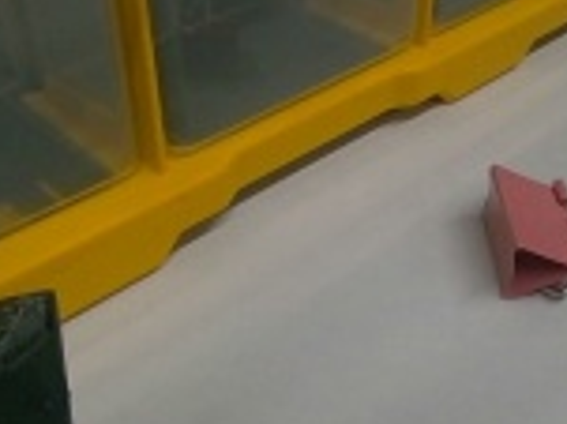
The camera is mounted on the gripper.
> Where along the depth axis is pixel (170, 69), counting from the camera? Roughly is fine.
I'd estimate 0.23 m.
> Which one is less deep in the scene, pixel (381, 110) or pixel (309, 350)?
That's pixel (309, 350).
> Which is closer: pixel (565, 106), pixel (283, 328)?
Going with pixel (283, 328).
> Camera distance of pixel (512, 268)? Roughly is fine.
It's about 0.23 m away.
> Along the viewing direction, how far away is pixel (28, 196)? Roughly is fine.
Depth: 0.22 m.
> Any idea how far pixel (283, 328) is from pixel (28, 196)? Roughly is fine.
That's roughly 0.08 m.
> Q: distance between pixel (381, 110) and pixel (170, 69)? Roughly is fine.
The distance is about 0.10 m.
